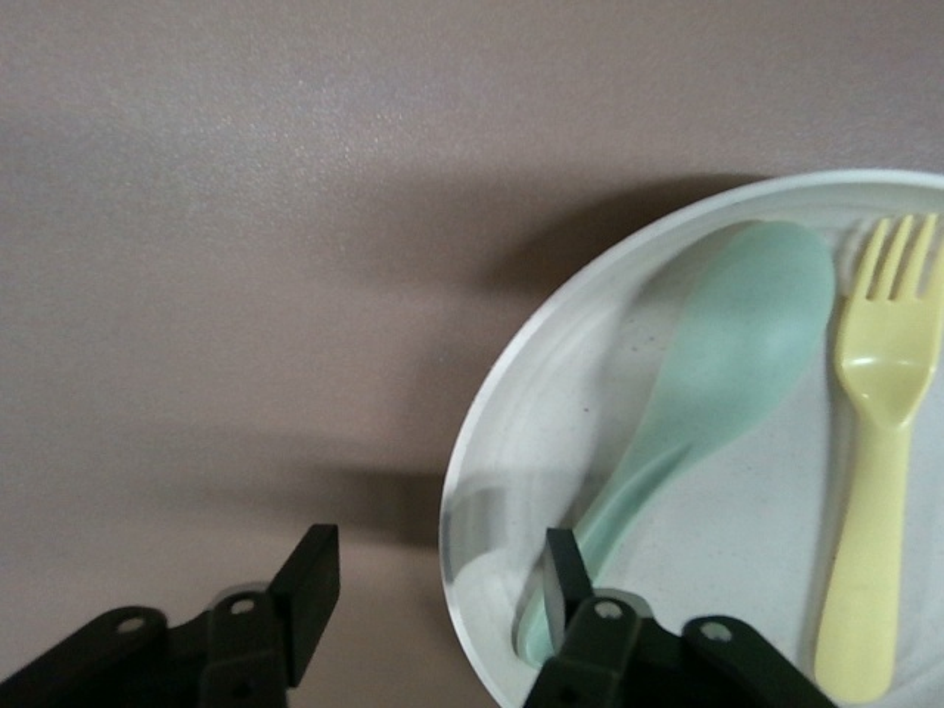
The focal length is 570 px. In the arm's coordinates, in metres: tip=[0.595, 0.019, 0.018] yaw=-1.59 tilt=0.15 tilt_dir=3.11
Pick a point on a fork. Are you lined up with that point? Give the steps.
Fork: at (890, 325)
Spot straight below the gripper: (441, 566)
Gap right in the image: about 0.128 m
Gap up in the image: about 0.068 m
Image right, in the arm's axes = (cos(yaw), sin(yaw)) = (cos(-1.59), sin(-1.59)) = (-0.019, -1.000)
Image up, in the arm's axes = (-sin(yaw), cos(yaw)) = (1.000, -0.019)
Move = gap right * image right + gap up * image up = 0.128 * (-0.019, -1.000) + 0.068 * (1.000, -0.019) = (0.066, -0.129) m
Target = tip + move = (0.595, 0.019) + (0.066, -0.129) = (0.661, -0.110) m
Distance to move = sqrt(0.066^2 + (-0.129)^2) = 0.145 m
Lined up (within 0.02 m)? 0.145 >= 0.02, so no
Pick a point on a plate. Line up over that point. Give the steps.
Plate: at (735, 539)
Spot straight below the gripper: (441, 566)
Gap right in the image: about 0.094 m
Gap up in the image: about -0.003 m
Image right, in the arm's axes = (cos(yaw), sin(yaw)) = (cos(-1.59), sin(-1.59)) = (-0.019, -1.000)
Image up, in the arm's axes = (-sin(yaw), cos(yaw)) = (1.000, -0.019)
Move = gap right * image right + gap up * image up = 0.094 * (-0.019, -1.000) + (-0.003) * (1.000, -0.019) = (-0.005, -0.094) m
Target = tip + move = (0.595, 0.019) + (-0.005, -0.094) = (0.590, -0.075) m
Distance to move = sqrt((-0.005)^2 + (-0.094)^2) = 0.094 m
Lined up before moving (within 0.02 m)? 0.094 >= 0.02, so no
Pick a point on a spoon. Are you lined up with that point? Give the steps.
Spoon: at (755, 316)
Spot straight below the gripper: (441, 566)
Gap right in the image: about 0.087 m
Gap up in the image: about 0.073 m
Image right, in the arm's axes = (cos(yaw), sin(yaw)) = (cos(-1.59), sin(-1.59)) = (-0.019, -1.000)
Image up, in the arm's axes = (-sin(yaw), cos(yaw)) = (1.000, -0.019)
Move = gap right * image right + gap up * image up = 0.087 * (-0.019, -1.000) + 0.073 * (1.000, -0.019) = (0.071, -0.088) m
Target = tip + move = (0.595, 0.019) + (0.071, -0.088) = (0.666, -0.069) m
Distance to move = sqrt(0.071^2 + (-0.088)^2) = 0.113 m
Lined up (within 0.02 m)? 0.113 >= 0.02, so no
